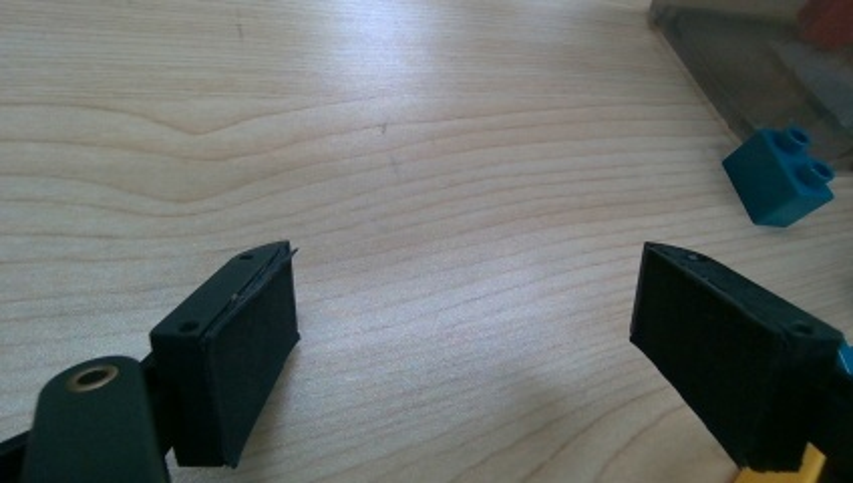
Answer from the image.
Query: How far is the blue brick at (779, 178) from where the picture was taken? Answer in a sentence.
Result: Seen from the camera, the blue brick at (779, 178) lies at a depth of 155 millimetres.
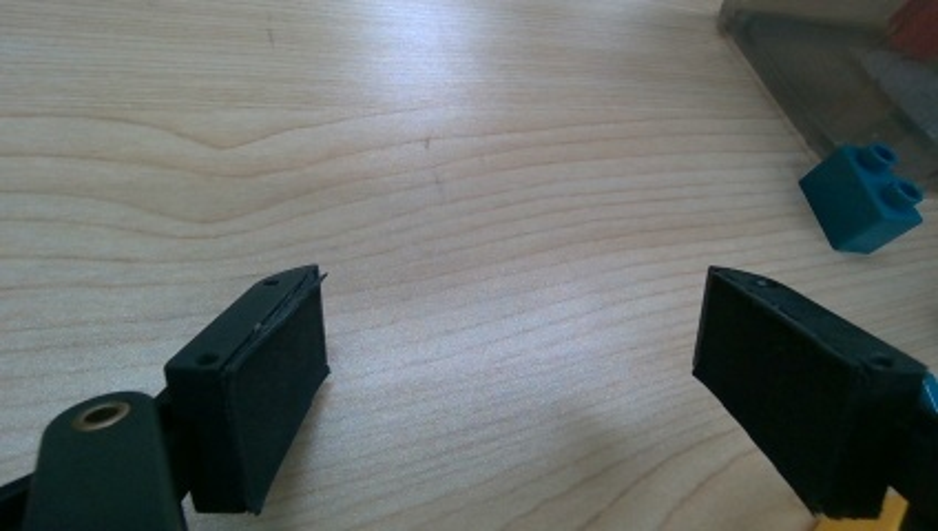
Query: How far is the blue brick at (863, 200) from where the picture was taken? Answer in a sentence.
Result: Seen from the camera, the blue brick at (863, 200) lies at a depth of 154 millimetres.
